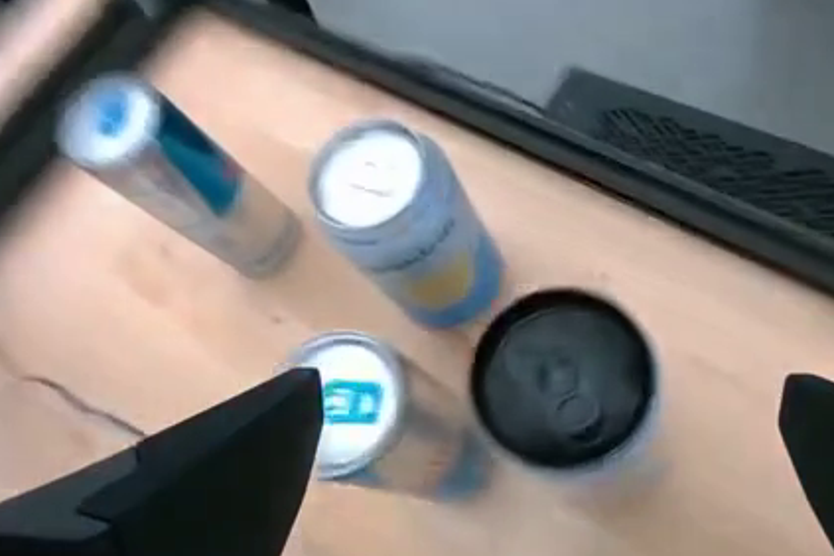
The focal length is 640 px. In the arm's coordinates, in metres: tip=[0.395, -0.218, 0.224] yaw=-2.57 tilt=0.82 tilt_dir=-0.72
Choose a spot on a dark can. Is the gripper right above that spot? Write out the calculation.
Dark can: pixel (564, 375)
Spot straight below the gripper: (610, 454)
Error right in the picture ≈ -0.011 m
Error up in the picture ≈ 0.023 m
Picture right, in the arm's axes = (cos(yaw), sin(yaw)) = (cos(-2.57), sin(-2.57)) = (-0.841, -0.541)
Picture up, in the arm's axes = (-sin(yaw), cos(yaw)) = (0.541, -0.841)
Move = error right × picture right + error up × picture up = -0.011 × (-0.841, -0.541) + 0.023 × (0.541, -0.841) = (0.022, -0.013) m
Target = tip + move = (0.395, -0.218) + (0.022, -0.013) = (0.417, -0.231) m
Length of the move = √(0.022² + (-0.013)²) = 0.026 m
Lined up (within 0.02 m)? 0.026 ≥ 0.02, so no
